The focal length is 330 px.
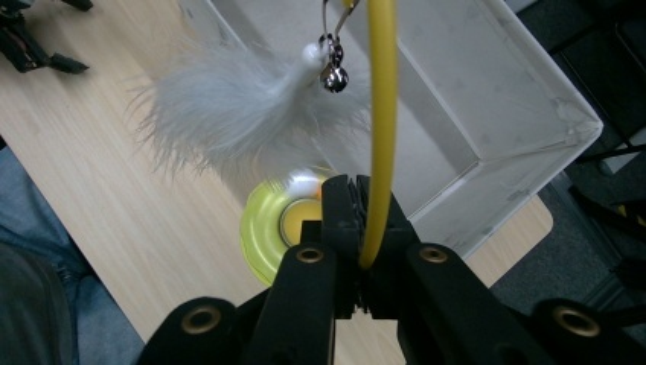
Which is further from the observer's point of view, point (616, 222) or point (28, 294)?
point (616, 222)

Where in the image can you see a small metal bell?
(332, 73)

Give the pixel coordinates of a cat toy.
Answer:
(378, 130)

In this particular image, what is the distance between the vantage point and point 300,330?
0.05 meters

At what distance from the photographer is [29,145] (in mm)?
437

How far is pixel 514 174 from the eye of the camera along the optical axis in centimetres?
39.7

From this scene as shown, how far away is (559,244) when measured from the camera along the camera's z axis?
1215 mm

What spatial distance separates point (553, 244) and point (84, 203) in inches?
55.76

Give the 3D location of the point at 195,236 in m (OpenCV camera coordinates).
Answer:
(-0.173, 0.074, 0.451)

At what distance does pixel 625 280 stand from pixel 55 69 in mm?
1739

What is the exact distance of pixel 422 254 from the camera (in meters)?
0.07

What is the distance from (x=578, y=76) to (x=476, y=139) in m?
1.16

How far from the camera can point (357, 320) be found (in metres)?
0.47

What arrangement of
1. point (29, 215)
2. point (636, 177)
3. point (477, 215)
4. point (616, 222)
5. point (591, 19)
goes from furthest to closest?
1. point (591, 19)
2. point (636, 177)
3. point (616, 222)
4. point (29, 215)
5. point (477, 215)

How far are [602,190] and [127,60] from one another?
62.87 inches

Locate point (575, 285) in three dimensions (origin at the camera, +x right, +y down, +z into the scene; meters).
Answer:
(0.925, 0.378, 1.203)

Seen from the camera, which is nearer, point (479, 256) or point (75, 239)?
point (75, 239)

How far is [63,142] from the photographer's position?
44.3cm

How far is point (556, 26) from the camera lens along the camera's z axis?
136.7cm
